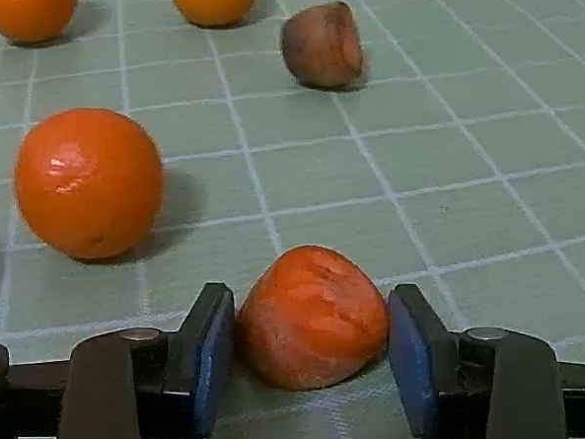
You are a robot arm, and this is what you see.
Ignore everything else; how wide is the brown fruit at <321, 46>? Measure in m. 0.027 metres
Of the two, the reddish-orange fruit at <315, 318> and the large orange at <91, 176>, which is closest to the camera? the reddish-orange fruit
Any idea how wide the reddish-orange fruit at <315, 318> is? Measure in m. 0.031 metres
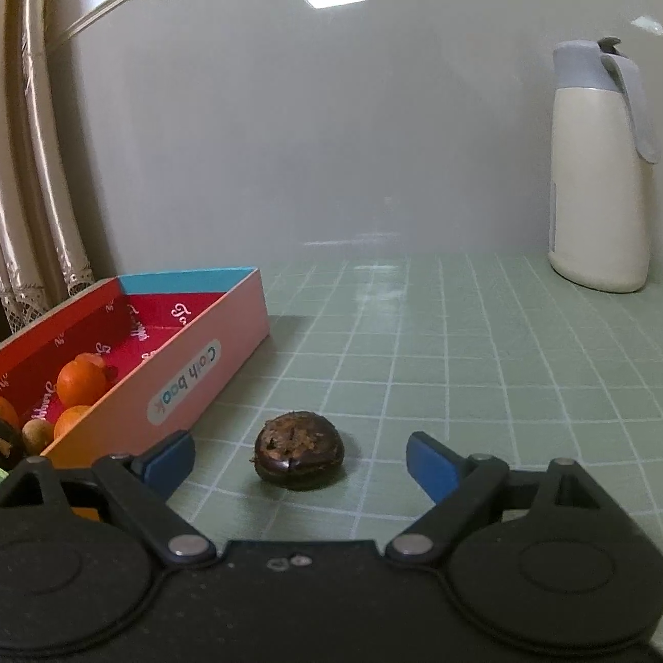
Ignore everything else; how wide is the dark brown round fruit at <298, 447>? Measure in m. 0.041 metres
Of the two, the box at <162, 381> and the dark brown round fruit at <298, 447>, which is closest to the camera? the dark brown round fruit
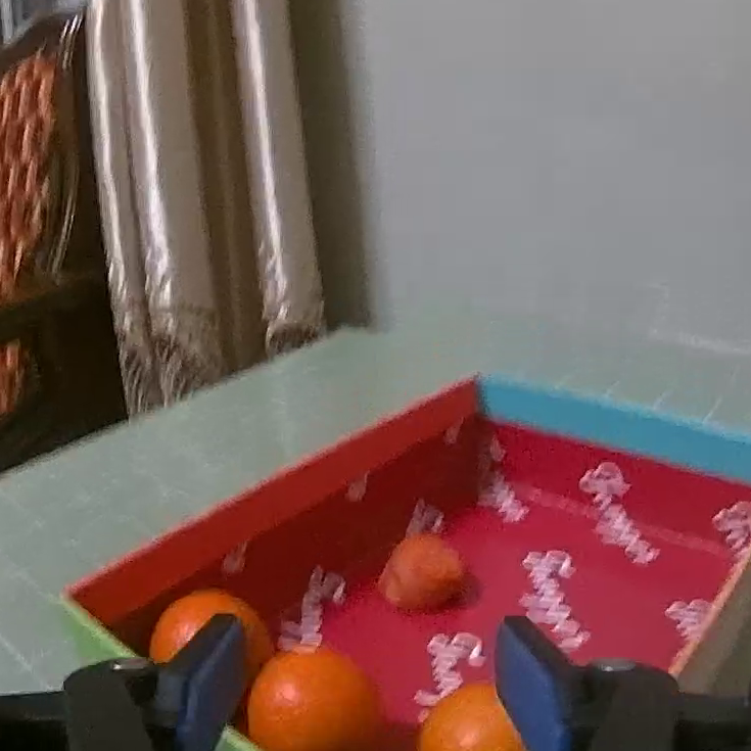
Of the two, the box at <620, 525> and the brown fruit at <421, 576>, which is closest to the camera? the brown fruit
